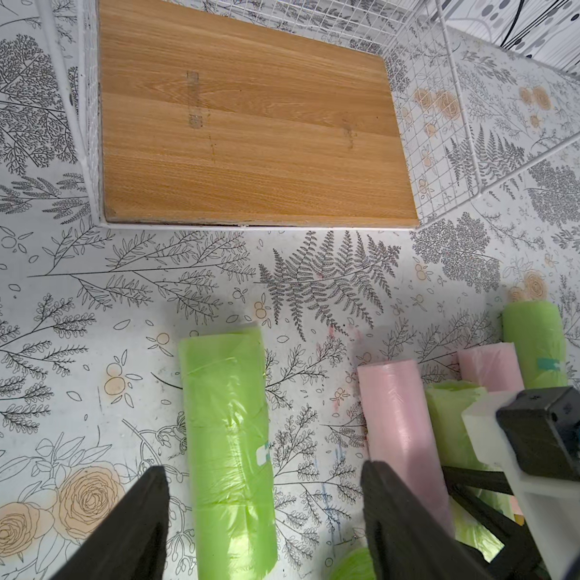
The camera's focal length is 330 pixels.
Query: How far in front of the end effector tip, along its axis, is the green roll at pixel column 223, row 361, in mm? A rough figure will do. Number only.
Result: 100
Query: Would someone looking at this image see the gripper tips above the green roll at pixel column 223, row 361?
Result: no
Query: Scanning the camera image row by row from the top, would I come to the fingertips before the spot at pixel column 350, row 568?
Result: yes
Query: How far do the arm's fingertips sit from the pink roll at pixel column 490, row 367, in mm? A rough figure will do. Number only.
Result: 286
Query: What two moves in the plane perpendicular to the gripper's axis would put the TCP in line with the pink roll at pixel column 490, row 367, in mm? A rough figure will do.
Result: right 205, then down 102
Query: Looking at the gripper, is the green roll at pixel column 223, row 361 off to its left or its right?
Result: left
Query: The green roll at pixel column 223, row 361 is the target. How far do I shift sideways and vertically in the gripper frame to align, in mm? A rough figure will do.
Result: left 24, then down 39
